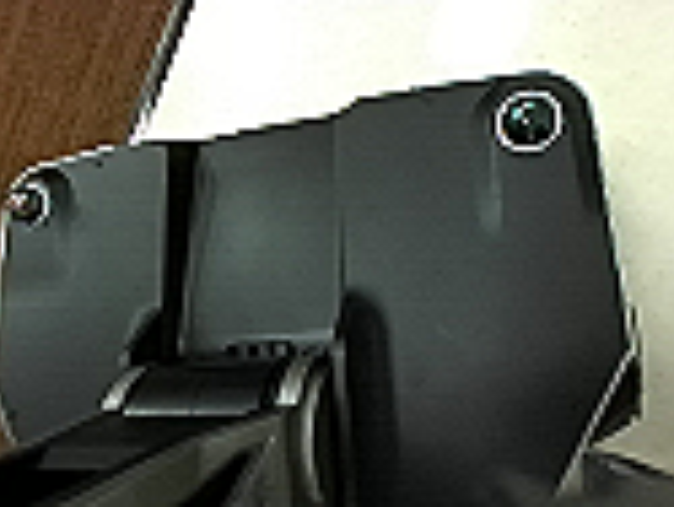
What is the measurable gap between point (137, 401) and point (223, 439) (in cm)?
11.8

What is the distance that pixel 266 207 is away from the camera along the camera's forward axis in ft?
1.663

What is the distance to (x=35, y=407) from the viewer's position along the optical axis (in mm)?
507

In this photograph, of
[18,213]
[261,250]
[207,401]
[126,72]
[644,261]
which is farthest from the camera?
[126,72]

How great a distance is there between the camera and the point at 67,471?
268mm

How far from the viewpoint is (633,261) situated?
2.044 ft

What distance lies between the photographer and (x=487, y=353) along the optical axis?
38.1cm

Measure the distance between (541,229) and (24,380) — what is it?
52.6 cm

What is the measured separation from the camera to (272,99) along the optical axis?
2.539 feet

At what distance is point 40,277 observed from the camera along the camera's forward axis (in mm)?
543

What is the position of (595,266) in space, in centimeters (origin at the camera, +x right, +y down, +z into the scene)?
(20.1, 1.1, 36.8)

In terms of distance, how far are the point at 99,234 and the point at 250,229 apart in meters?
0.163

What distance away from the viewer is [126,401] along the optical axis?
1.233ft

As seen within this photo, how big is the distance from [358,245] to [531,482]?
23.0 centimetres

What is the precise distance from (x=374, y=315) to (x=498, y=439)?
0.136m

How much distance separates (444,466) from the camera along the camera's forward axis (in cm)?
37.5

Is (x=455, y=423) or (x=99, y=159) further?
(x=99, y=159)

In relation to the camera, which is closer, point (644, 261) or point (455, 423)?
point (455, 423)

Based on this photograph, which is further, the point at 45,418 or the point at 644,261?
the point at 644,261

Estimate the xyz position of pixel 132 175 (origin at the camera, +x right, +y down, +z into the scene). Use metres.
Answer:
(-0.216, -0.083, 0.531)

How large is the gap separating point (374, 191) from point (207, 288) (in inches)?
7.86

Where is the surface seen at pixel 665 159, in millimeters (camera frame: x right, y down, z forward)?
(434, -125, 620)

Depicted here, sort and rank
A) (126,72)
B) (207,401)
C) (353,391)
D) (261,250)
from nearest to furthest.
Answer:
(207,401)
(353,391)
(261,250)
(126,72)
